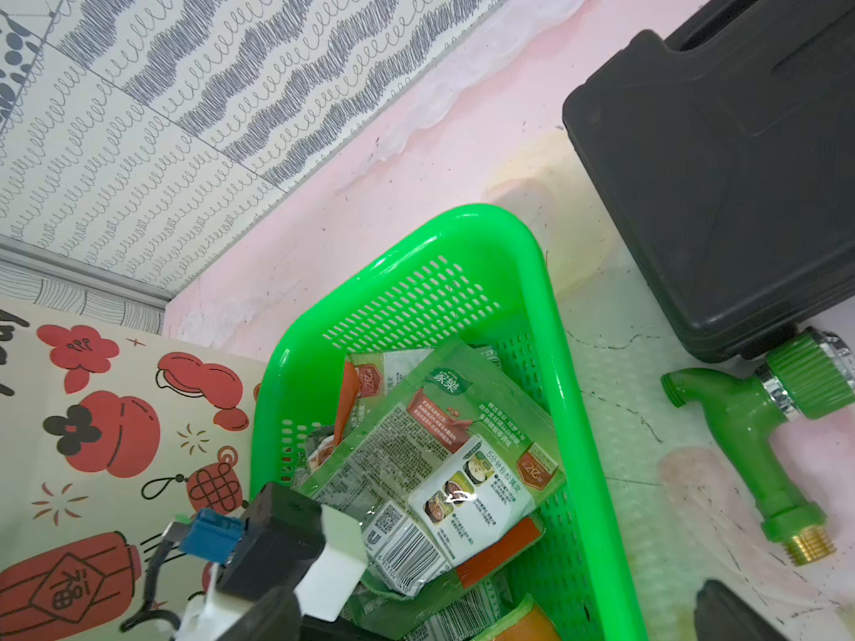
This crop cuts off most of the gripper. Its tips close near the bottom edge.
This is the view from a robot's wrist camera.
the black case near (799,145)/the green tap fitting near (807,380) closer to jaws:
The green tap fitting.
